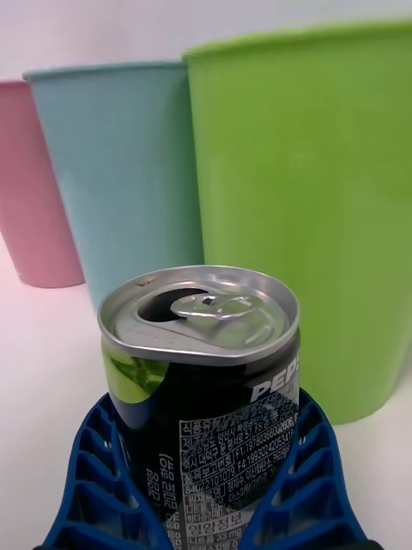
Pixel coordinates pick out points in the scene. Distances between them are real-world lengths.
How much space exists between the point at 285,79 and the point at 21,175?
313mm

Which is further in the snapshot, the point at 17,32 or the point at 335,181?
the point at 17,32

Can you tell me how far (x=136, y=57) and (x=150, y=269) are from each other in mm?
259

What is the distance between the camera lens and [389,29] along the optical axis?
0.120m

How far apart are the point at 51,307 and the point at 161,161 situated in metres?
0.237

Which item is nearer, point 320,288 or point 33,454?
point 320,288

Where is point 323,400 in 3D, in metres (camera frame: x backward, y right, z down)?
(-0.223, 0.080, 0.082)

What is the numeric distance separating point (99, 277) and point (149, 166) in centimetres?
11.7

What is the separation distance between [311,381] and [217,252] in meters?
0.103

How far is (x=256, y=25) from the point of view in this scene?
0.292 metres

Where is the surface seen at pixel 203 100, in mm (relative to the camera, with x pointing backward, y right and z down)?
(-168, 1, -89)

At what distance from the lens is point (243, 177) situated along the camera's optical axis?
17.0 centimetres

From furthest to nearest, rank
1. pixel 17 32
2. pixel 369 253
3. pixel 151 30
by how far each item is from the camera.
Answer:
pixel 17 32 → pixel 151 30 → pixel 369 253

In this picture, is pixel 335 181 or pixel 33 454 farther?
pixel 33 454

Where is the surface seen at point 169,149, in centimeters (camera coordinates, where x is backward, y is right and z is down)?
(-24.5, -2.4, -9.4)

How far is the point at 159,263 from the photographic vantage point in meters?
0.290

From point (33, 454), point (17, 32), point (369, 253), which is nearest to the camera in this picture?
point (369, 253)

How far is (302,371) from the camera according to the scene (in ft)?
0.703

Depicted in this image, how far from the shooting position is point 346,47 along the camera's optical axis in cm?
12.4

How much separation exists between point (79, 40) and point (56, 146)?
25.3 cm

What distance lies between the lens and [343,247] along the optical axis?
6.64 inches

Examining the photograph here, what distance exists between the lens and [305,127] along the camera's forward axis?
0.143 m

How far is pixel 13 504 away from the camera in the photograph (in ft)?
0.647
